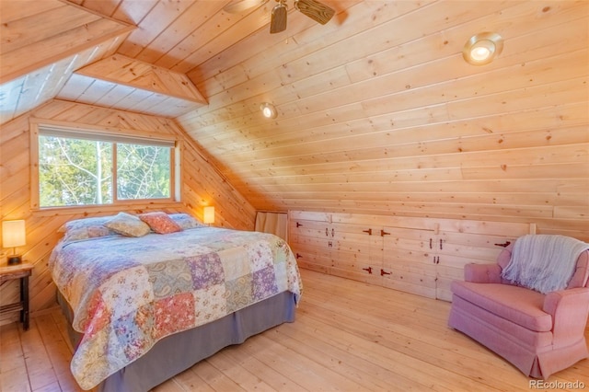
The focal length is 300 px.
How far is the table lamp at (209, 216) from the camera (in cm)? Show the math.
Opposite edges: (208, 205), (208, 224)
Real size ≈ 28.4 cm
Size in pixels = 224 - 205 = 19 px
Distance from the camera = focal length * real size / size in pixels = 300 * 28.4 / 19 = 448.4 cm
